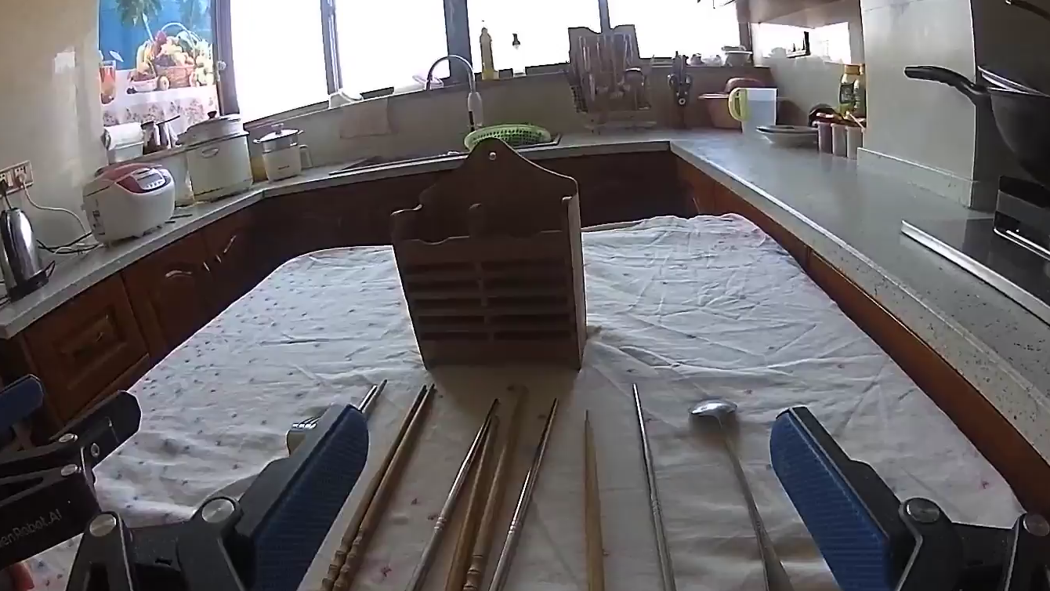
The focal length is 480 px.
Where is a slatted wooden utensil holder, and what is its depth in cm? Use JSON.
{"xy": [488, 251], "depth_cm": 36.9}
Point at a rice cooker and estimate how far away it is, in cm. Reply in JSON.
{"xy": [214, 146], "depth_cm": 138.5}
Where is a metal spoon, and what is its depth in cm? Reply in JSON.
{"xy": [719, 411], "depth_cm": 31.0}
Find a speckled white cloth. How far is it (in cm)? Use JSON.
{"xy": [697, 309], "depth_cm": 47.3}
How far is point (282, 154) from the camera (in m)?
1.675
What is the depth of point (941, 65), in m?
0.554
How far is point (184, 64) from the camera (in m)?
1.658
